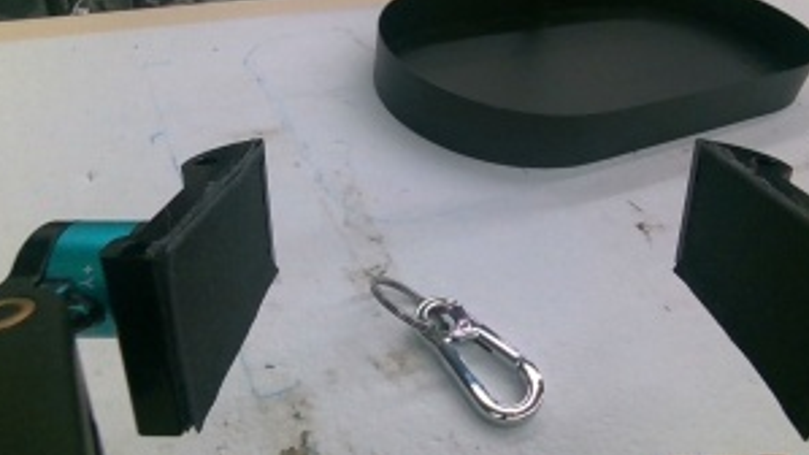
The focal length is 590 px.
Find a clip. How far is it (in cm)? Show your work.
Pixel: (439, 320)
Edges: (399, 282), (531, 414)
Span in pixels = sqrt((531 - 399)**2 + (414 - 282)**2) = 187 px
Real span ~ 6.3 cm
Distance from the camera = focal length * real span / span in pixels = 590 * 6.3 / 187 = 19.9 cm
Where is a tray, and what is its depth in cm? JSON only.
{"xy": [545, 71], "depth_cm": 35.8}
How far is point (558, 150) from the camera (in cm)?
27.3
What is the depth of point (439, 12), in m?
0.369
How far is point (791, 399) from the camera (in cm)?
7.6
